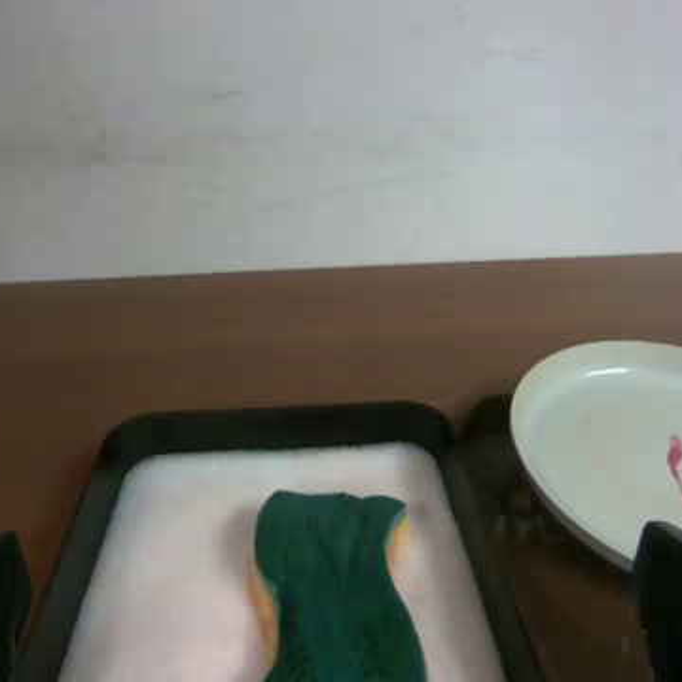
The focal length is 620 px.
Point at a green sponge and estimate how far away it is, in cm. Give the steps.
Pixel: (330, 537)
Endpoints: (252, 586), (393, 586)
Span in the image = 393 - 252 = 141 px
Real span ≈ 6.1 cm
Distance from the camera = focal length * real span / span in the image = 620 * 6.1 / 141 = 26.8 cm
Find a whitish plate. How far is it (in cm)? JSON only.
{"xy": [664, 436], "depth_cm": 36.2}
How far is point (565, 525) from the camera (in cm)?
30.5
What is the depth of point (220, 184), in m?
0.579
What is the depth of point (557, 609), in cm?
27.7
